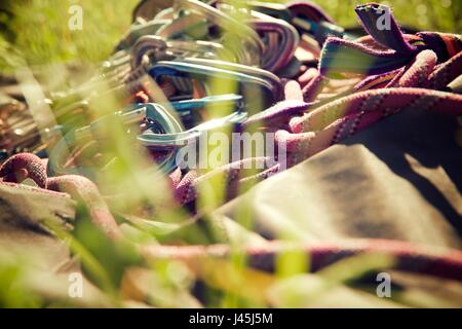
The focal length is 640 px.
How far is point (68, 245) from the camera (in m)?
0.333
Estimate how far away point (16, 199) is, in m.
0.352
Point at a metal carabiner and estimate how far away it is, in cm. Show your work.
Position in the image: (223, 75)
Edge pixels: (149, 68), (279, 89)
Span in pixels = sqrt((279 - 149)^2 + (89 - 68)^2) = 132 px
Physical span ≈ 9.3 cm
Distance from the camera = focal length * physical span / span in pixels = 640 * 9.3 / 132 = 45.1 cm
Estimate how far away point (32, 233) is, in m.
0.342
